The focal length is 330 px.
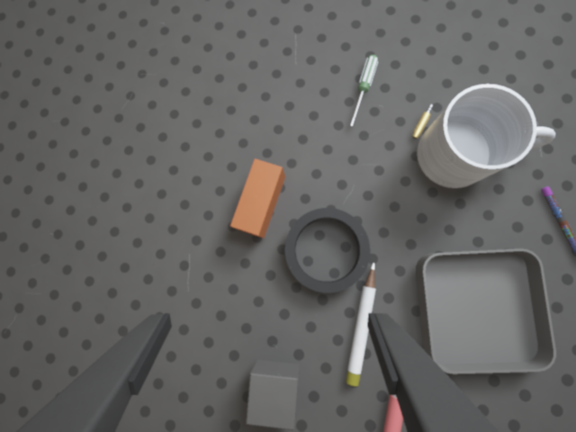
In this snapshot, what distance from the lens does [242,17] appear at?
0.46 metres

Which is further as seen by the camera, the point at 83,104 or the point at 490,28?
the point at 83,104

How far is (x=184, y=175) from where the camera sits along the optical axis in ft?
1.42

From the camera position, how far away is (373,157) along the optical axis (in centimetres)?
41.6

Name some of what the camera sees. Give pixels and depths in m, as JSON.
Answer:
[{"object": "mug", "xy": [479, 136], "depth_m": 0.406}, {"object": "block", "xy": [258, 198], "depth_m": 0.376}, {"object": "cube", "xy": [273, 394], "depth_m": 0.340}, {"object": "tray", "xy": [485, 311], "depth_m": 0.379}, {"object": "marker", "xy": [361, 330], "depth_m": 0.375}, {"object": "plug", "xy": [421, 123], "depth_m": 0.407}]

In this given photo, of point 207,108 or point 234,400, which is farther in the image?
point 207,108

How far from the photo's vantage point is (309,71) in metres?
0.44

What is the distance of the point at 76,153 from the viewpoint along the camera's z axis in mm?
449

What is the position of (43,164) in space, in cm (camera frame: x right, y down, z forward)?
(-33.6, -7.1, 45.1)

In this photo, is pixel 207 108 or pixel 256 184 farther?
pixel 207 108

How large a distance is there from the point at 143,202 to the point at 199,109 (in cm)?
14.6

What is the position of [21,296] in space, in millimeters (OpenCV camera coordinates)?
(-349, 105, 428)

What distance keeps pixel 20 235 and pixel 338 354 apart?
0.44m

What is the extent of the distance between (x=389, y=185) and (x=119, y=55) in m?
0.42

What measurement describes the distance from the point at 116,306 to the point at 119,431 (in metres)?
0.15

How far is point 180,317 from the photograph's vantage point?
0.41 m

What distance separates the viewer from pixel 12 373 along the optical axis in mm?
415

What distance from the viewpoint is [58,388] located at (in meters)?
0.41
